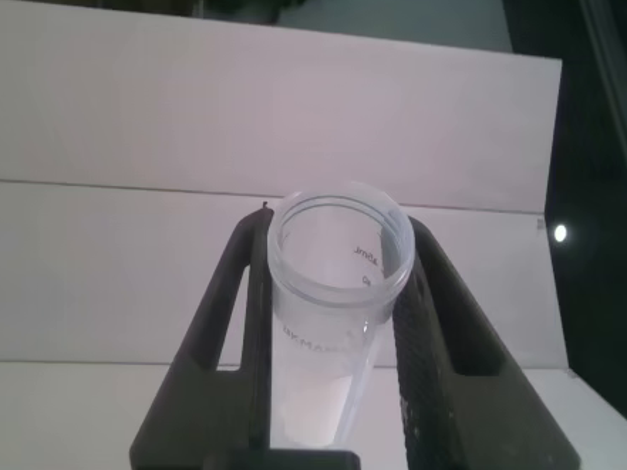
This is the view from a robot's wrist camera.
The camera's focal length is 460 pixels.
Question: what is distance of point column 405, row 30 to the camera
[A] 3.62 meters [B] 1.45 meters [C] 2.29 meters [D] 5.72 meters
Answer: [A]

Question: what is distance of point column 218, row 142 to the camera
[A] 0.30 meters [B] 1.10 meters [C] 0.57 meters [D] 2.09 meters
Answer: [B]

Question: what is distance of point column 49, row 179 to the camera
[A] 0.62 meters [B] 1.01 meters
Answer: [B]

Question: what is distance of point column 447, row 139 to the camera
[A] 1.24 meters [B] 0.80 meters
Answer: [A]

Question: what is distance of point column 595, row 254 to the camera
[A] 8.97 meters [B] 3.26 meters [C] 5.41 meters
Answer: [B]

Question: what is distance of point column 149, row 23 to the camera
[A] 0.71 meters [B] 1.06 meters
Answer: [B]

